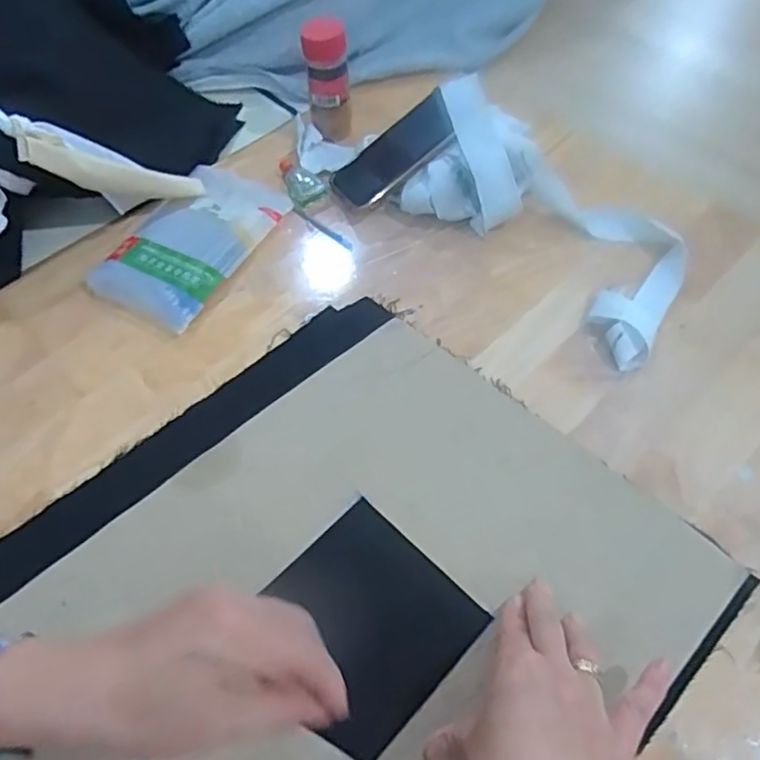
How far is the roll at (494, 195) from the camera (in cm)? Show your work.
Edge pixels: (440, 89), (685, 271)
True span: about 26.3 cm
Span in the image = sqrt((685 - 440)^2 + (271 - 89)^2) = 305 px
Focal length: about 640 px
Depth = focal length * true span / span in the image = 640 * 26.3 / 305 = 55.2 cm
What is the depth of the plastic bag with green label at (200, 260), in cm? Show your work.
Edge pixels: (248, 179), (132, 311)
True span: about 15.9 cm
Span in the image = sqrt((248 - 132)^2 + (311 - 179)^2) = 176 px
Depth = focal length * true span / span in the image = 640 * 15.9 / 176 = 57.8 cm
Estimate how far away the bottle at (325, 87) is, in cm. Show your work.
Edge pixels: (320, 17), (336, 141)
True span: about 12.1 cm
Span in the image = sqrt((336 - 320)^2 + (141 - 17)^2) = 125 px
Depth = focal length * true span / span in the image = 640 * 12.1 / 125 = 62.0 cm
